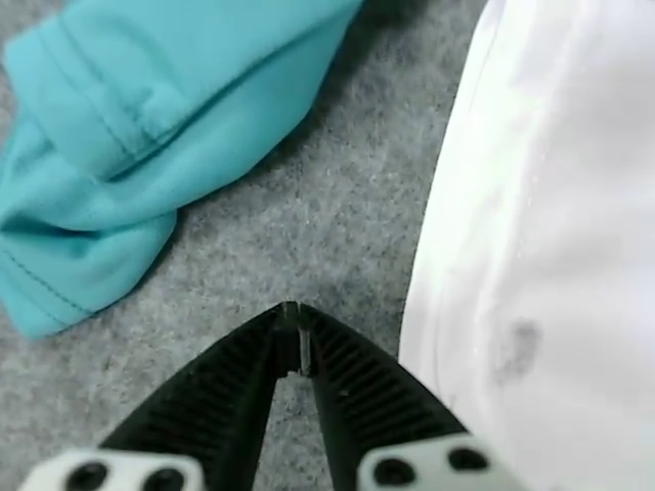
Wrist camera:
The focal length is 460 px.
Input: Can you tell how far the spot at [221, 436] is from the camera, in centimetres? Digits only.
Output: 8.2
Input: How far away from the viewer does the spot at [511, 261] sit, in centimetres? Digits only.
Output: 12.7
Input: please estimate depth for the spot at [54, 61]
Report lengths in centimetres. Digits only.
Output: 10.9
Input: Estimate the distance between the camera and the spot at [398, 326]. Report lengths in centimetres. Digits only.
Output: 13.5
Input: How far is the spot at [489, 383] from me, looking through this camera, in centimetres? Digits only.
Output: 12.9
